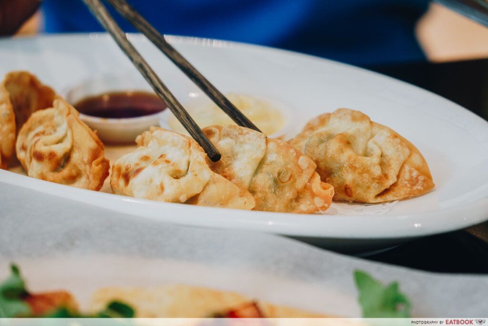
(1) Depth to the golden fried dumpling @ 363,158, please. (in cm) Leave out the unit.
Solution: 33.0
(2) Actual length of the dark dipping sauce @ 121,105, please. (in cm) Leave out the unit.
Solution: 6.1
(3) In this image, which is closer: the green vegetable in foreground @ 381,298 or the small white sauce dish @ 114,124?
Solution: green vegetable in foreground
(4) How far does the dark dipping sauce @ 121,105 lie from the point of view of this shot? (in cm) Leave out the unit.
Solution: 44.0
